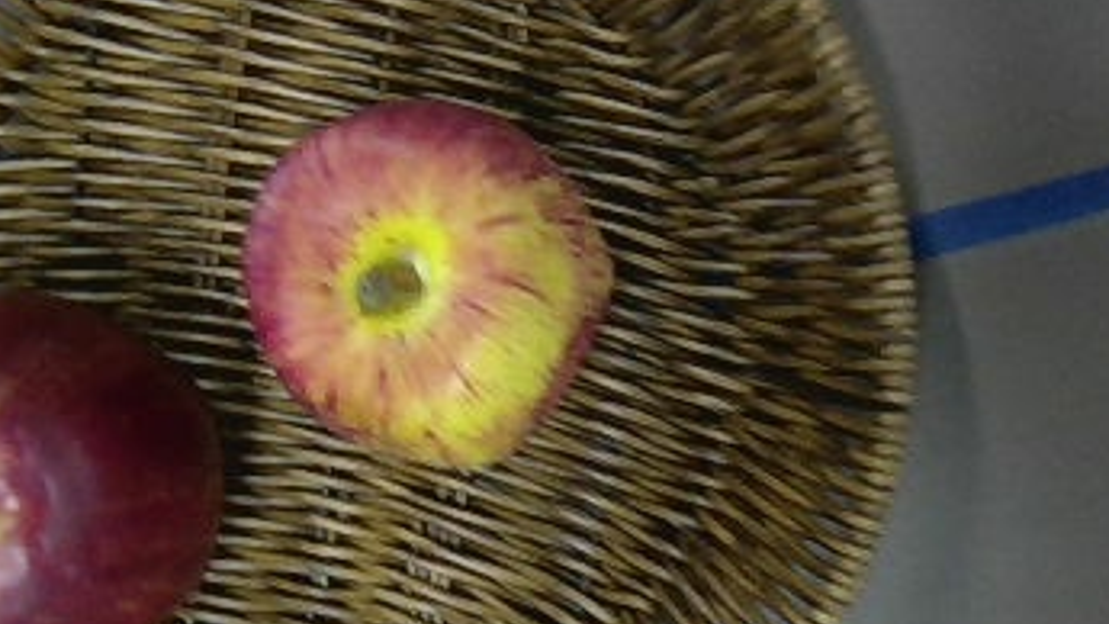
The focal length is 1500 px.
<question>The streaky red-orange apple @ (x=425, y=262) less wide than 38 mm?
A: No B: Yes</question>
<answer>A</answer>
